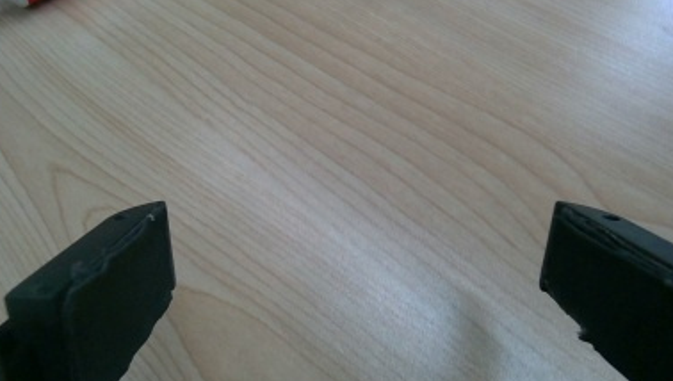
The surface at [194, 246] is how far from the camera? I need it in millimeters. Number only. Answer: 136
Give me the range from the camera to the surface at [565, 8]. I need it in millimeters. Number only. Answer: 196
Measure the surface at [194, 246] to the surface at [565, 8], straight line. I need it in millimeters. Number only. Answer: 207
Who's farther from the camera here, the surface at [129, 248] or the surface at [73, 38]? Answer: surface at [73, 38]
distance camera the surface at [429, 32]
I need it in millimeters. Number only. Answer: 189
Say the depth of the surface at [417, 73]. I need it in millimeters. Number only. Answer: 176
Distance between the surface at [362, 11] and the surface at [73, 38] please
I need it in millimeters. Number only. Answer: 150
